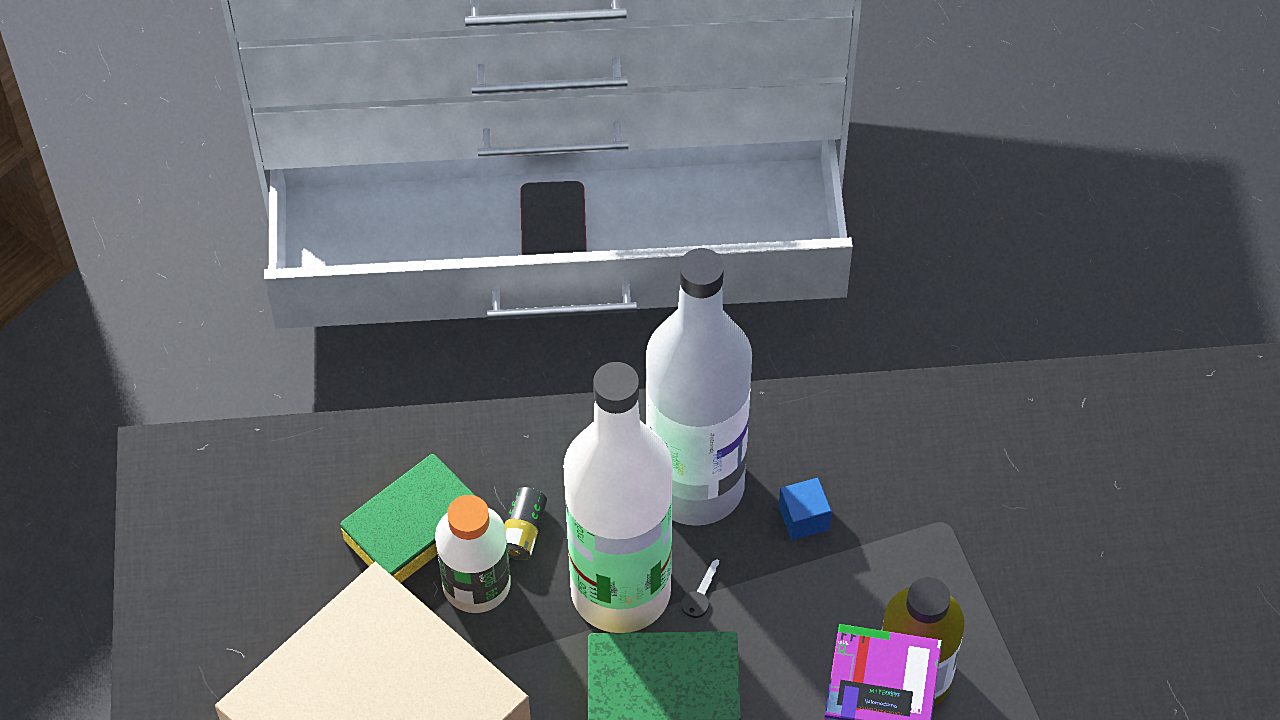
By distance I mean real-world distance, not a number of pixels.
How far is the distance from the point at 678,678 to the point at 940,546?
24.1 centimetres

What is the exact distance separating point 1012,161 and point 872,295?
0.26m

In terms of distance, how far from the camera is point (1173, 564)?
6.622 feet

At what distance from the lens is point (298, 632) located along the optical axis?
1.93m

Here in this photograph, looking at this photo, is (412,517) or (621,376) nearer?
(621,376)

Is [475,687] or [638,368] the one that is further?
[638,368]

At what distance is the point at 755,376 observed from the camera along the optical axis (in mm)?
3004

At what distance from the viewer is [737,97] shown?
2.82 meters

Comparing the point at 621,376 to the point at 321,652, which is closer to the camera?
the point at 621,376

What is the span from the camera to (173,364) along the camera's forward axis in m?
3.02

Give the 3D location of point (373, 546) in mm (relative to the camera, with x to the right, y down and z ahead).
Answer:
(-201, 141, 2000)

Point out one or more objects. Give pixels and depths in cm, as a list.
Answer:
- battery (524,522): 201.1 cm
- key (699,596): 200.1 cm

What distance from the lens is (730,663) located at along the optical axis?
193.6cm

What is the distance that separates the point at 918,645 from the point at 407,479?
1.512 feet

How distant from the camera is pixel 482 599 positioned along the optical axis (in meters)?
1.98

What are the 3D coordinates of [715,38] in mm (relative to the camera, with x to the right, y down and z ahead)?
(78, -331, 2733)

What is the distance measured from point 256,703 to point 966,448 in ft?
1.92

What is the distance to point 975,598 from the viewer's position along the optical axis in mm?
2003
